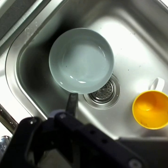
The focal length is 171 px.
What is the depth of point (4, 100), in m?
0.415
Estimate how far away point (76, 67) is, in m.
0.526
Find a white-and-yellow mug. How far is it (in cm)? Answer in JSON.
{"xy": [151, 109], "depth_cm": 50.5}
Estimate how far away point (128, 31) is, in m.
0.495
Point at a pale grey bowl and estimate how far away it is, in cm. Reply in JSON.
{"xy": [81, 60], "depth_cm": 52.2}
